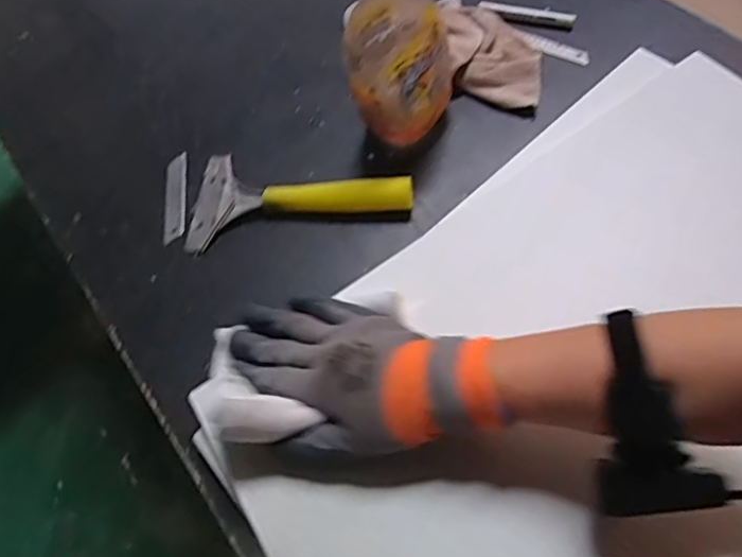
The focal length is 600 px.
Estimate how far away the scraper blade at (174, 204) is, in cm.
59.6
